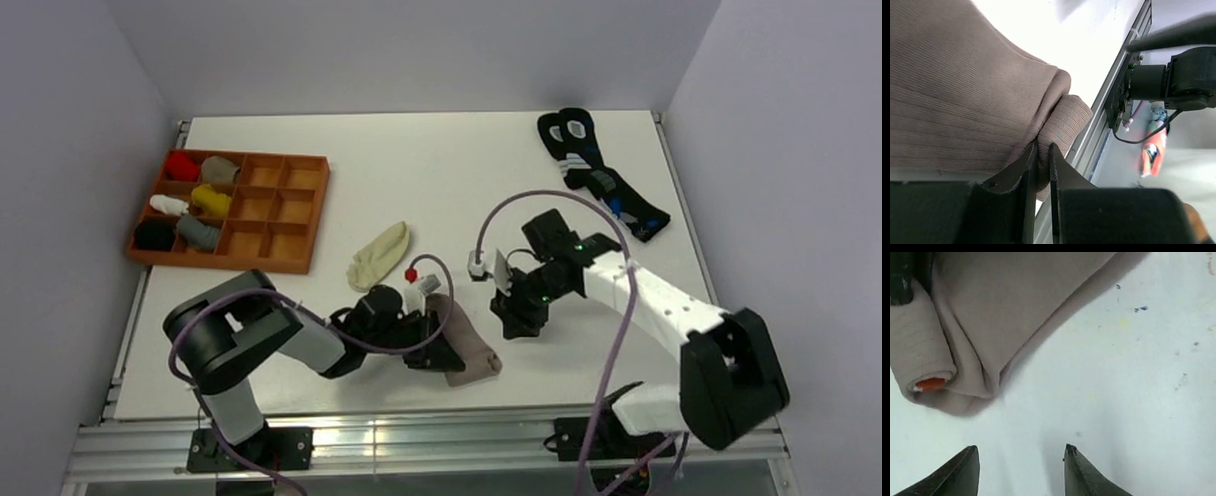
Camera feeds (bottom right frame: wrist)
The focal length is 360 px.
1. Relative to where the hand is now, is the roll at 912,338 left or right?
left
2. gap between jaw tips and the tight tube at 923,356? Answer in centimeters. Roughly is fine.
7 cm
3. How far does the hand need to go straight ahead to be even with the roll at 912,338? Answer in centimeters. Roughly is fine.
6 cm
